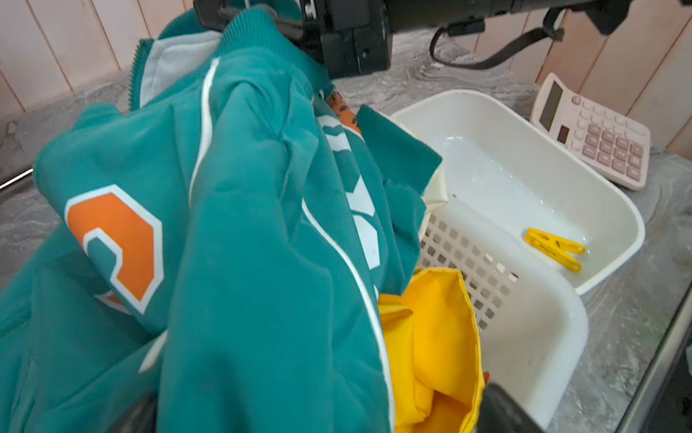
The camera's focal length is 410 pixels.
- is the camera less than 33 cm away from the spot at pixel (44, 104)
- No
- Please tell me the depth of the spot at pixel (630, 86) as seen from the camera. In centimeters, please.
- 59.7 cm
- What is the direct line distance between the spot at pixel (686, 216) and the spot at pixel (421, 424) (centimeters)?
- 39.8 cm
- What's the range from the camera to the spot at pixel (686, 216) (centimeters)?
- 48.2 cm
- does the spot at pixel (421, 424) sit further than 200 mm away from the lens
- Yes
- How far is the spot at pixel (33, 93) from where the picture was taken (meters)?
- 0.540 m
